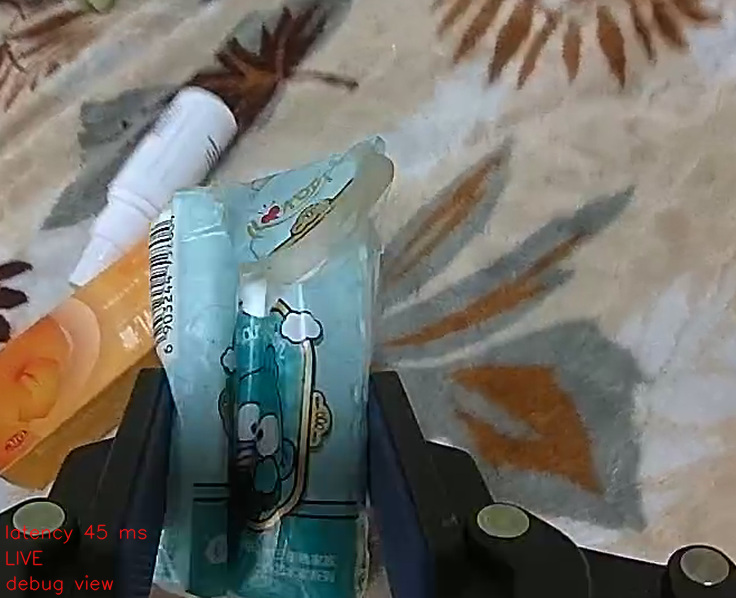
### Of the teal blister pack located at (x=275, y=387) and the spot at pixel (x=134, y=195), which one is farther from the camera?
The spot at pixel (x=134, y=195) is further.

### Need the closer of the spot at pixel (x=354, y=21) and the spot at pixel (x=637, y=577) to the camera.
Closer: the spot at pixel (x=637, y=577)

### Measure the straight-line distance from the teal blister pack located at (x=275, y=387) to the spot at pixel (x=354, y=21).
My estimate is 24cm.

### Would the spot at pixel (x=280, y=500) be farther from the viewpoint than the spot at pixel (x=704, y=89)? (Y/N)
N

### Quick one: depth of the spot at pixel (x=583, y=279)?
The spot at pixel (x=583, y=279) sits about 20cm away.

